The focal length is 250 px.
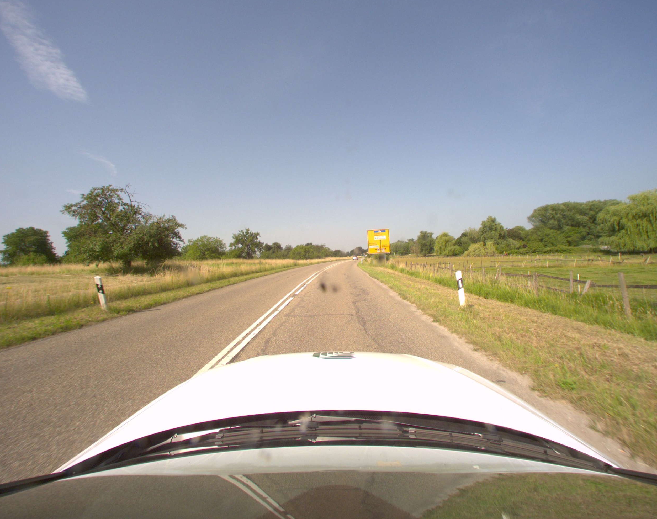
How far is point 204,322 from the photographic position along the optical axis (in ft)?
19.8

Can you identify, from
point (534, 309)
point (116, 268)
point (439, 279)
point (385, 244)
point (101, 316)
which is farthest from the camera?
point (385, 244)

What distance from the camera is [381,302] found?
26.4 ft

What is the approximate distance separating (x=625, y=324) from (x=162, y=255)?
27413 millimetres

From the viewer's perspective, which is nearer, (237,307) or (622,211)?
(237,307)

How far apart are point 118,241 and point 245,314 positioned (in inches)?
760

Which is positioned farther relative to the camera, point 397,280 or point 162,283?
point 397,280

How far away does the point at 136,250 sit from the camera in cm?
2008

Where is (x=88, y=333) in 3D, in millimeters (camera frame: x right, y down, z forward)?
(-4985, 1527, 5359)

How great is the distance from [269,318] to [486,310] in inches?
218

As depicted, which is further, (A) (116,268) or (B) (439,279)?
(A) (116,268)

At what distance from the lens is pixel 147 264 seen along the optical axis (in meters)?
24.5

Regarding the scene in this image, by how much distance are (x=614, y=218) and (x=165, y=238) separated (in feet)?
273

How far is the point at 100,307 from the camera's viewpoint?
812cm

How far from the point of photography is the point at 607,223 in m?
59.2

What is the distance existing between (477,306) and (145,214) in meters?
24.9

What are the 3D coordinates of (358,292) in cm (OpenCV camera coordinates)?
(125, 134, 1060)

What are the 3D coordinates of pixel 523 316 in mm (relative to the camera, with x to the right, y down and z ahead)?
(4582, 1318, 5977)

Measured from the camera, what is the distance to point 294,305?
7.92 m

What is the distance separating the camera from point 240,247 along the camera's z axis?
235ft

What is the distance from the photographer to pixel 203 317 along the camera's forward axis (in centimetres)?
663

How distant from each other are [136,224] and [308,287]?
17.0 metres

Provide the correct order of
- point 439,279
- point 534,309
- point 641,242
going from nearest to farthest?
point 534,309 < point 439,279 < point 641,242
